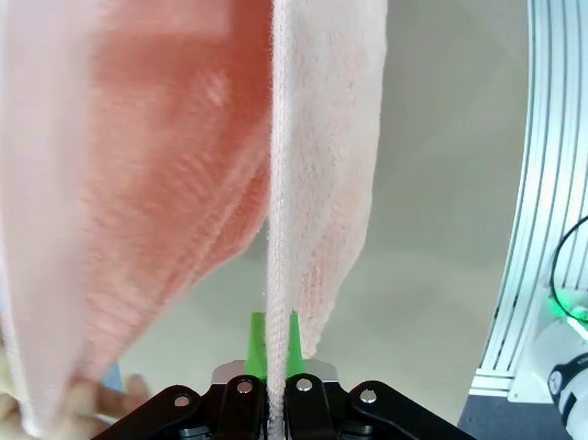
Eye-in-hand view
the spot at [469, 249] depth	47.7 cm
measured distance the spot at [505, 386] to the spot at [469, 249]	37.7 cm
the spot at [470, 270] camera depth	48.3 cm
depth to the spot at [210, 341]	59.3 cm
the spot at [470, 270] to the spot at [390, 206] dist	13.7 cm
range offset the spot at [505, 386] behind the spot at [523, 119]	22.2 cm
est. distance the spot at [451, 279] to the spot at [523, 119]	22.6 cm
viewer distance to the spot at [390, 206]	48.9 cm
